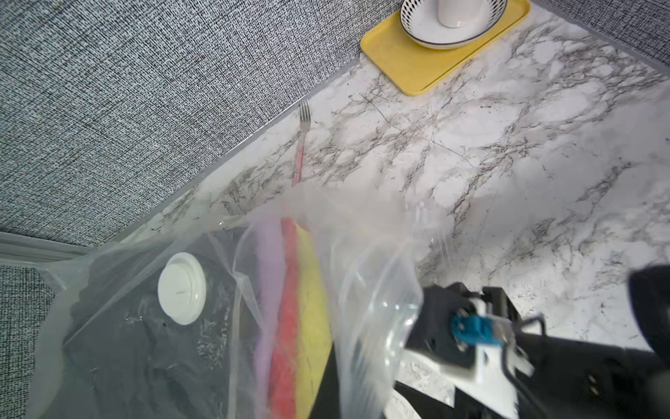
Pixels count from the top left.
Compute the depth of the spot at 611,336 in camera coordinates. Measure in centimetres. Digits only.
30.2
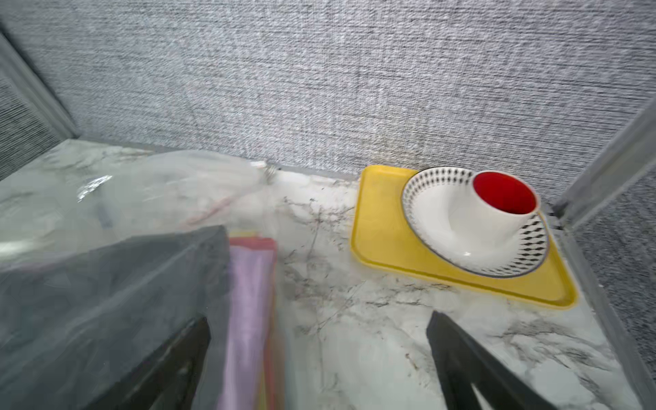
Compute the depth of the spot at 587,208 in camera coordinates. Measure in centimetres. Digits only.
35.5
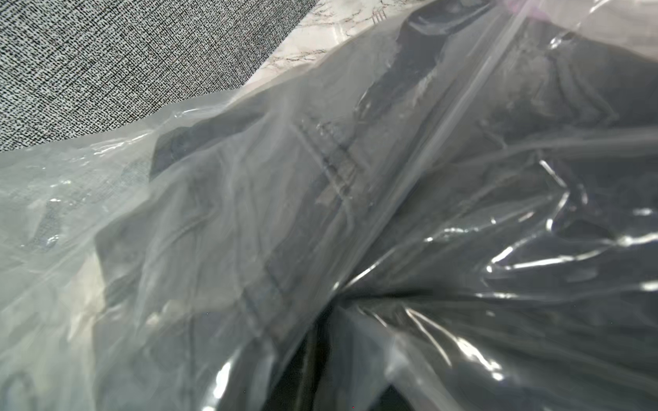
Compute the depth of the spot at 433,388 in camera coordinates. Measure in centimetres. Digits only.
6.6
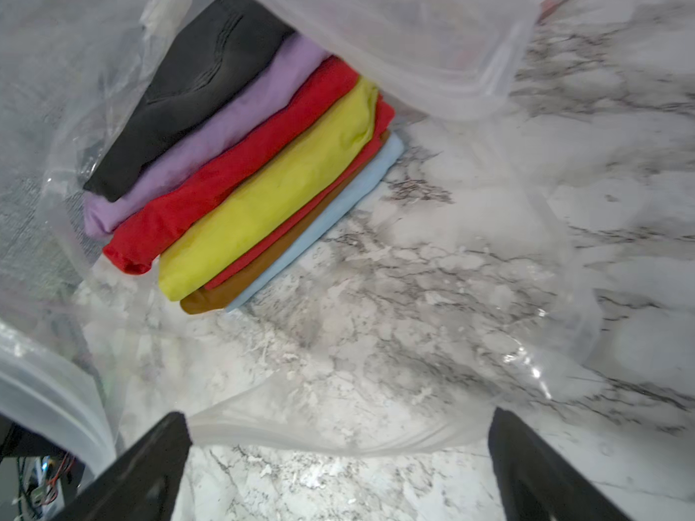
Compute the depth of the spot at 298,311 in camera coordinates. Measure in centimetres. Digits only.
34.1
